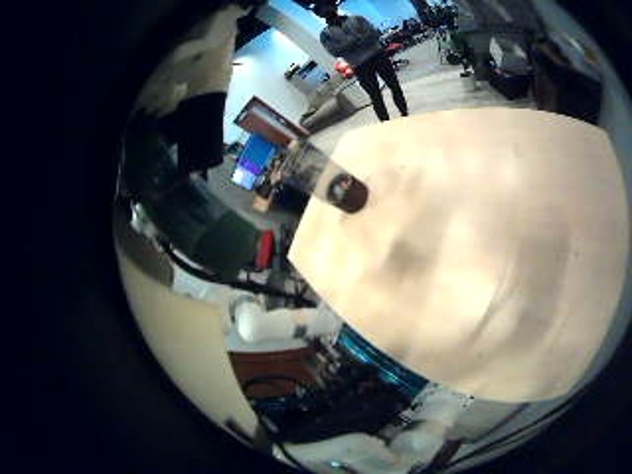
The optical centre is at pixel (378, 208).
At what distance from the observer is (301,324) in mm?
330

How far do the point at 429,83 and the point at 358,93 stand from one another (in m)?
1.246

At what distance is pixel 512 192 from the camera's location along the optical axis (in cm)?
25.3

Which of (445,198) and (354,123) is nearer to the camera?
(445,198)

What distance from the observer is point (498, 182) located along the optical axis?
0.278m

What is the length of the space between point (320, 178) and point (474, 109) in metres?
0.525

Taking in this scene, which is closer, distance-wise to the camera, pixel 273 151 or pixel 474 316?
pixel 474 316

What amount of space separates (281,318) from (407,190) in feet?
1.703

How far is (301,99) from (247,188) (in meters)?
3.105

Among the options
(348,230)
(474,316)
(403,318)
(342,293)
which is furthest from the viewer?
(348,230)

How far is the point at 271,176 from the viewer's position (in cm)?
125.5

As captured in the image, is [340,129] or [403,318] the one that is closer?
[403,318]

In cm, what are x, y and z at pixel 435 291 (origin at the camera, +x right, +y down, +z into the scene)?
(11.9, 17.5, 27.8)

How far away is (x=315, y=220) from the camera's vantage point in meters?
0.623

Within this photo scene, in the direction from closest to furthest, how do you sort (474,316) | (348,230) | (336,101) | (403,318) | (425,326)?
(474,316) → (425,326) → (403,318) → (348,230) → (336,101)

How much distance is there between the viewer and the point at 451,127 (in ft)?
1.323

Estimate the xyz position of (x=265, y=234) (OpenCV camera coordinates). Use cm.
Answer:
(-151.2, 33.5, 164.7)

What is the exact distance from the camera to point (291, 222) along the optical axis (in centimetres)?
237.8

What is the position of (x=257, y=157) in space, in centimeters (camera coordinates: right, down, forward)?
(-145.7, -62.0, 139.3)

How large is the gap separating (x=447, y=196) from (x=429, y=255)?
14.8 cm

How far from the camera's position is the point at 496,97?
1076 millimetres

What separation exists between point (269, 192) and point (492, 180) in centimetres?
148.3

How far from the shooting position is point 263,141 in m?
1.386
